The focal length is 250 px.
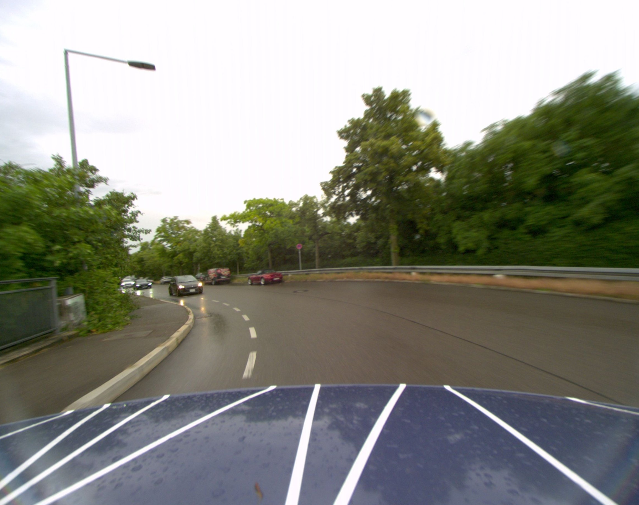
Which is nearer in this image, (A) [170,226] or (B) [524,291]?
(B) [524,291]

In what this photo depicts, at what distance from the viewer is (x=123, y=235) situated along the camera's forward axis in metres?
8.47

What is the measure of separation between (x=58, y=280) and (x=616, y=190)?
53.7 ft

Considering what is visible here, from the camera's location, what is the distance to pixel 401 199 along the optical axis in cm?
1504

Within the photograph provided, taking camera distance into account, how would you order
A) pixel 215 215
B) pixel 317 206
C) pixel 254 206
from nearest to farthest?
pixel 317 206 < pixel 254 206 < pixel 215 215

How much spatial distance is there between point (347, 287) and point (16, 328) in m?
11.6

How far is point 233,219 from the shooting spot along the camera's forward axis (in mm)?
23060

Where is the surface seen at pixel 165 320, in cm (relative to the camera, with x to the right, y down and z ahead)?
(-527, 231, 852)

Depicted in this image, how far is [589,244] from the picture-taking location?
8.78 metres

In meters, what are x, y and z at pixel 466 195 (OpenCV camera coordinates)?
(8.03, -3.09, 13.89)

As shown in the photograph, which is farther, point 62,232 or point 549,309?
point 62,232

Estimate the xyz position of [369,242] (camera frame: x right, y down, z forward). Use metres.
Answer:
(3.98, -0.81, 20.19)

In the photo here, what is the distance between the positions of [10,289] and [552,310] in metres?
11.8

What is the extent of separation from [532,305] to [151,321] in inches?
449

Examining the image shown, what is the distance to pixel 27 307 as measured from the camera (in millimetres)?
4680

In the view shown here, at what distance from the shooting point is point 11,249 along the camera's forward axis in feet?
14.6

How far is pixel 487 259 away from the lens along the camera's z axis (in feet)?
42.0

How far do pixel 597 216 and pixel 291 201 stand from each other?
16.3 metres

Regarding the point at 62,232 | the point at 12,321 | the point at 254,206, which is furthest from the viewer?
the point at 254,206

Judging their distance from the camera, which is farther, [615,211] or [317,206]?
[317,206]

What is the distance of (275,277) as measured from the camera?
67.8 feet

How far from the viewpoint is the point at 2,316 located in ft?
14.5

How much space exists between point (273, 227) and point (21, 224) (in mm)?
16772
